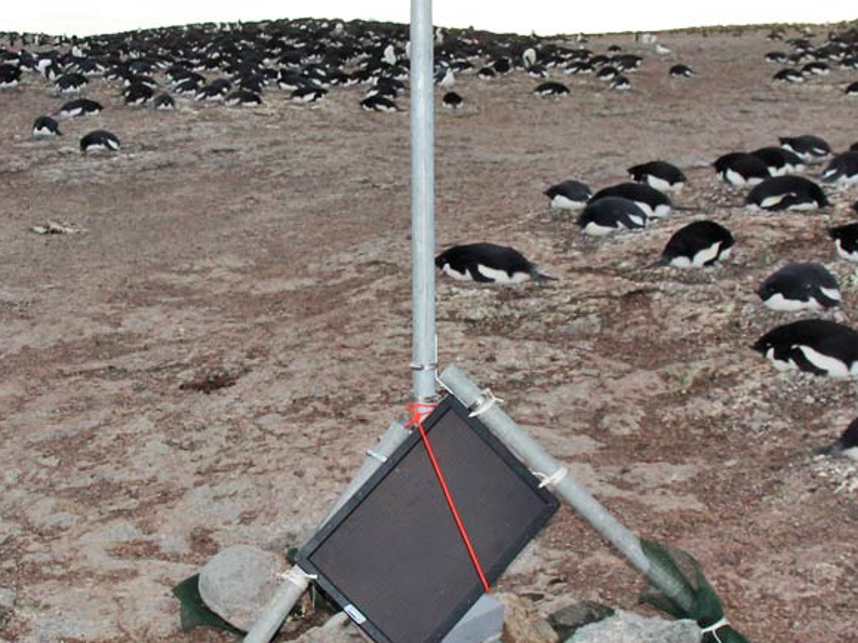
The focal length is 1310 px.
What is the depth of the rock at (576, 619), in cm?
657.4
